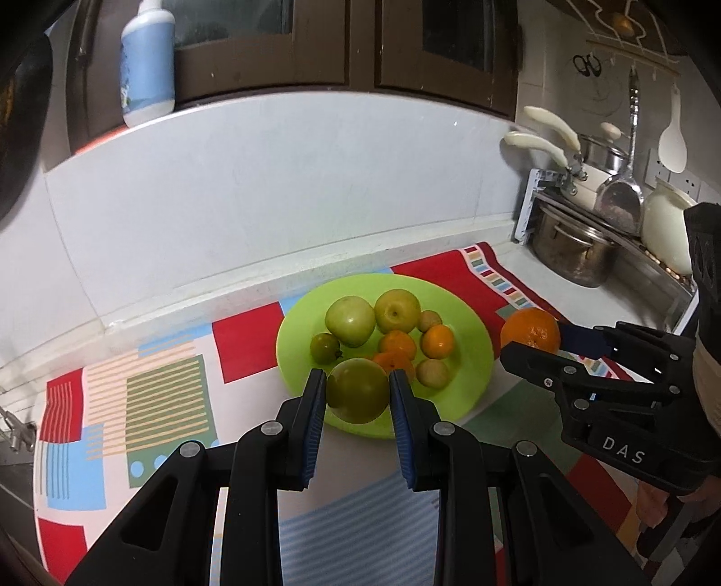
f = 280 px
**Question:** Guess how far the spot at pixel (566, 282) is from the lens. Tell me briefly.
**Answer:** About 403 millimeters.

**Question:** I want to know how far the spot at pixel (533, 164) is from the camera. Tell me briefly.
**Answer:** Approximately 437 millimeters.

**Question:** What's the distance from my viewpoint to the green plate located at (473, 347)? Tell me briefly.
**Answer:** Around 266 millimeters.

**Question:** Does the spot at pixel (503, 322) appear closer to the camera than the green fruit located at (358, 390) in this picture?
**Answer:** no

**Question:** As seen in the photo, which lies farther from the camera: the spot at pixel (447, 391) or the spot at pixel (309, 445)? Tell me briefly.
**Answer:** Farther: the spot at pixel (447, 391)

**Question:** The spot at pixel (457, 454) is how far from the camera? Tell me briefly.
**Answer:** Around 62 millimeters.

